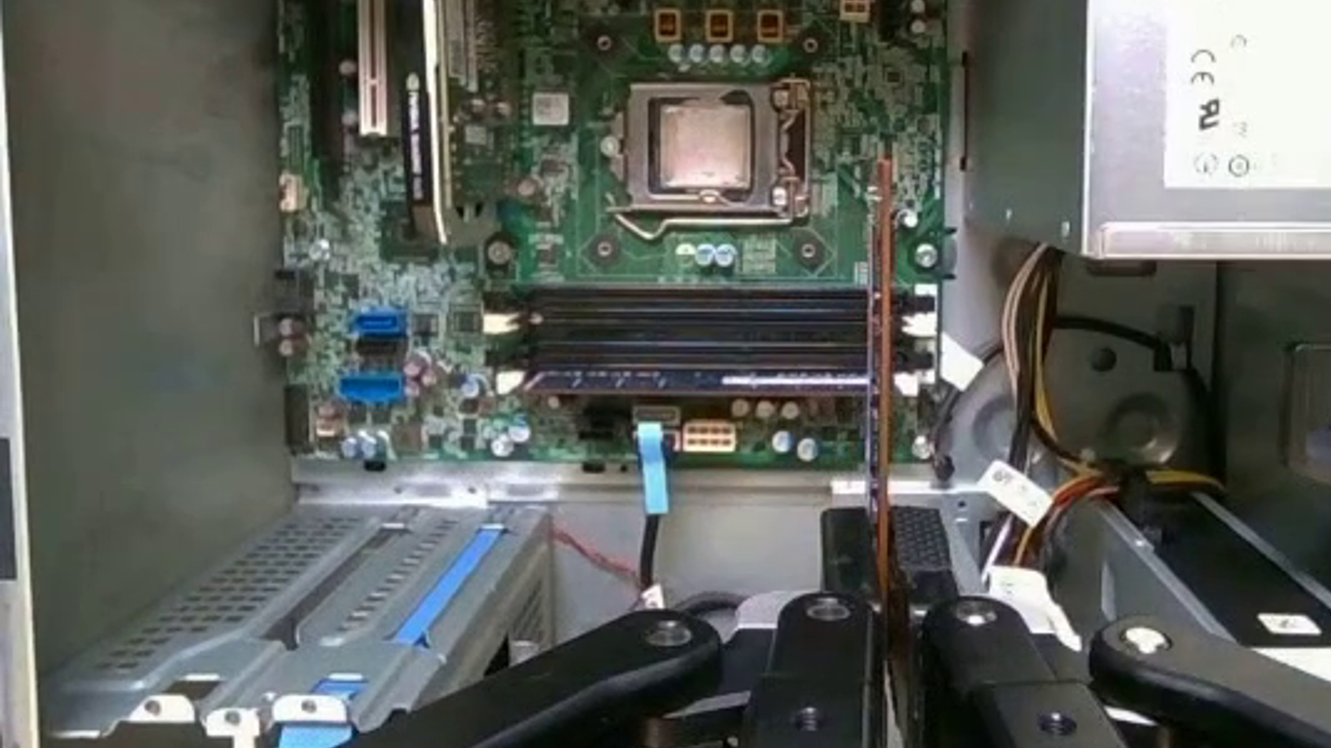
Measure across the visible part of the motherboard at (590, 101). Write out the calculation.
True size ≈ 24.4 cm
Opposite edges: (281, 97), (949, 107)
Apparent size = sqrt((949 - 281)^2 + (107 - 97)^2) = 668 px
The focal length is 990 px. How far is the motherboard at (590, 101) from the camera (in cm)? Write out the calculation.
Distance from the camera = focal length * true size / apparent size = 990 * 24.4 / 668 = 36.2 cm
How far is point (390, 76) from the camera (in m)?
0.347
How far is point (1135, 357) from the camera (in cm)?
37.9
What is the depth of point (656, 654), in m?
0.104
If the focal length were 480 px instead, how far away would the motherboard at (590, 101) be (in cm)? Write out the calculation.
Distance from the camera = focal length * true size / apparent size = 480 * 24.4 / 668 = 17.5 cm
